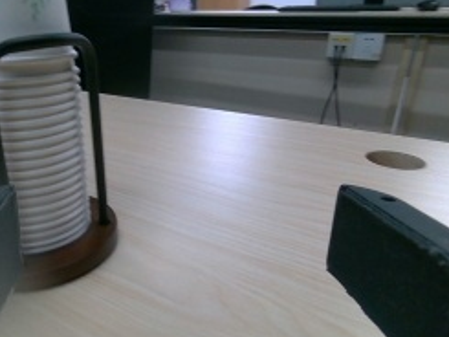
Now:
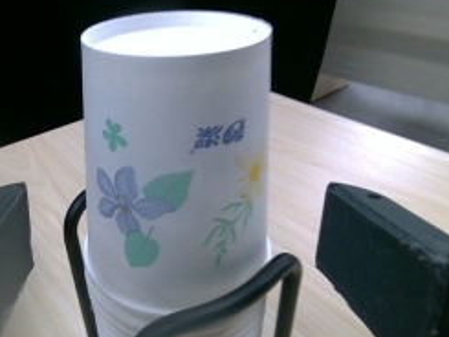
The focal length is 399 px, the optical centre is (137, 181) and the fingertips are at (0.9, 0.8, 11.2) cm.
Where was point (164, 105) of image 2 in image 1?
out of view
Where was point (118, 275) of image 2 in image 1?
out of view
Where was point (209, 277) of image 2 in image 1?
[30, 28]
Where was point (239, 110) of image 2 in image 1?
out of view
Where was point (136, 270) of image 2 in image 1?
out of view
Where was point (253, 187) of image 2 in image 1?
out of view
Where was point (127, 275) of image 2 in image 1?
out of view
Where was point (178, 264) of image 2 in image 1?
[8, 16]
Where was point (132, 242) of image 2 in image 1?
out of view
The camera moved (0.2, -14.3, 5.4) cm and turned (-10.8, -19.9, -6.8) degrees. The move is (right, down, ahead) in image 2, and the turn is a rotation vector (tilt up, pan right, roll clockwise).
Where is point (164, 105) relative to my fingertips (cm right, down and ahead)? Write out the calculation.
Same point in image 1: out of view, so can't triangulate
Depth by eye ~ 10.5 cm
Right of the camera = (x - centre x) * depth / focal length = (164 - 137) * 10.5 / 399 = 0.7 cm
Down from the camera = (y - centre y) * depth / focal length = (105 - 181) * 10.5 / 399 = -2.0 cm
From the fingertips = (right, down, depth) - fingertips = (0.7, -2.0, 10.5) - (0.9, 0.8, 11.2) = (-0.2, -2.8, -0.7) cm
Would closing now pinch that exact spot? no
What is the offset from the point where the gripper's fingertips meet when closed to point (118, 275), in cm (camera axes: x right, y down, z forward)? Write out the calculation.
Same point in image 1: out of view, so can't triangulate
Depth by eye ~ 13.4 cm
Right of the camera = (x - centre x) * depth / focal length = (118 - 137) * 13.4 / 399 = -0.6 cm
Down from the camera = (y - centre y) * depth / focal length = (275 - 181) * 13.4 / 399 = 3.2 cm
From the fingertips = (right, down, depth) - fingertips = (-0.6, 3.2, 13.4) - (0.9, 0.8, 11.2) = (-1.5, 2.4, 2.2) cm
Would closing now pinch that exact spot? no
